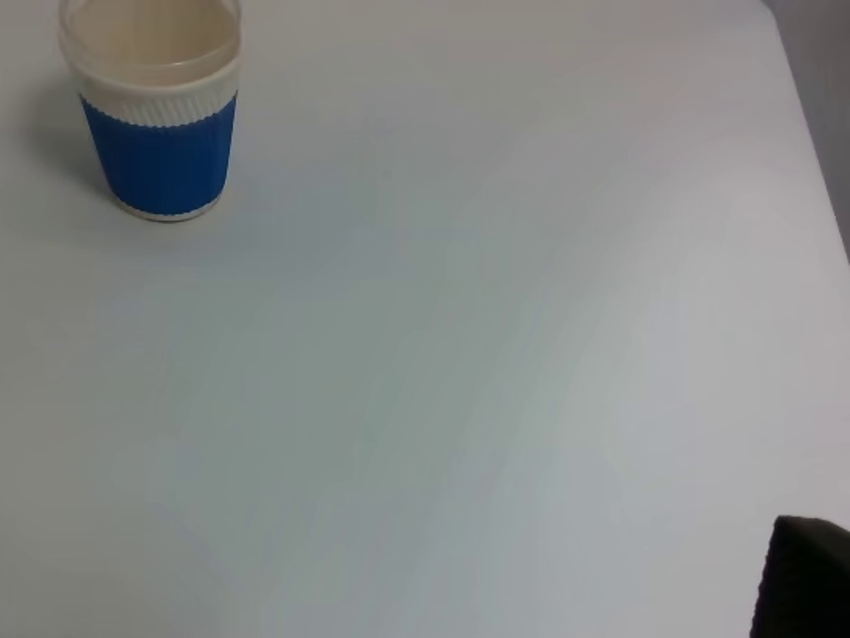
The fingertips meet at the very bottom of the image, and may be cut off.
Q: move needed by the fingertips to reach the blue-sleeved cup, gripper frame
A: Left by 2.4 inches, up by 1.3 inches, forward by 9.1 inches
